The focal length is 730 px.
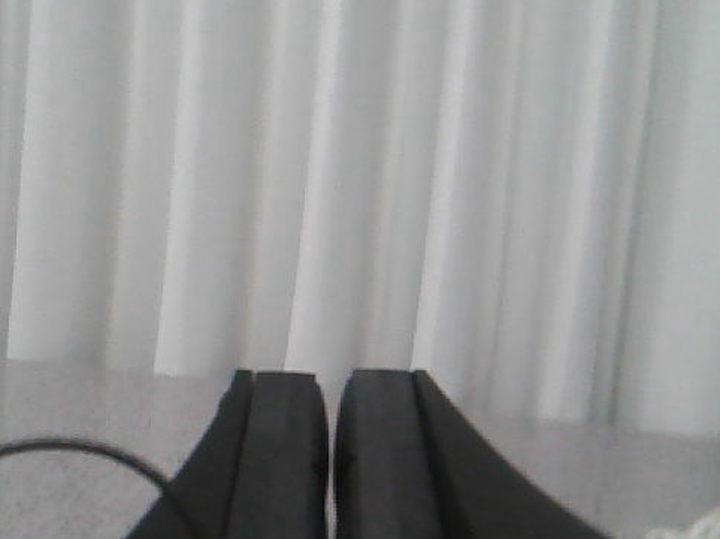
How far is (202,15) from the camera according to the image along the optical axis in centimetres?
73.3

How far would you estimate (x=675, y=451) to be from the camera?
0.695 metres

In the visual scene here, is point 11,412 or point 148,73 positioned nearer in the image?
point 11,412

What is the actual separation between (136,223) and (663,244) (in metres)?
0.549

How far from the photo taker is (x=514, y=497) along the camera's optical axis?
0.260 ft

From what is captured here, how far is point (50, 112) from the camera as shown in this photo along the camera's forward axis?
0.746 meters

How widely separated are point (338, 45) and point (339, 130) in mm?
83

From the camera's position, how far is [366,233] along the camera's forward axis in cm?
77.6

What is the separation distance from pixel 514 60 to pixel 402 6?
12.6 centimetres

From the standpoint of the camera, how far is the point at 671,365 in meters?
0.746

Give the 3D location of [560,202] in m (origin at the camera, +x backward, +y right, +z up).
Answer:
(-0.744, 0.202, 0.068)

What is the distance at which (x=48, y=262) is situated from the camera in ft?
2.487

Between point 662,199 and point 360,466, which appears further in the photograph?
point 662,199

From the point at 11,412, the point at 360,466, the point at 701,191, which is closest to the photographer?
the point at 360,466

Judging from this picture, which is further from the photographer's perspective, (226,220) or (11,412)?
(226,220)

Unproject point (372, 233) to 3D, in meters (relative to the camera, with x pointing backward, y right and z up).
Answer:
(-0.781, 0.013, 0.038)

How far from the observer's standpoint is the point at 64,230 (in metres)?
0.758

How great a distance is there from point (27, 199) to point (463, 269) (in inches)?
17.97

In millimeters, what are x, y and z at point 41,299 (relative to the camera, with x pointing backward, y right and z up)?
(-762, -335, -31)

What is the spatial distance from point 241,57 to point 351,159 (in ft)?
0.514

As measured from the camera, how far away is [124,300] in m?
0.804

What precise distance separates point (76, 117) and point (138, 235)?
137mm

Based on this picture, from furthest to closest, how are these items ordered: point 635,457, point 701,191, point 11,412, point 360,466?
point 701,191 > point 635,457 > point 11,412 > point 360,466
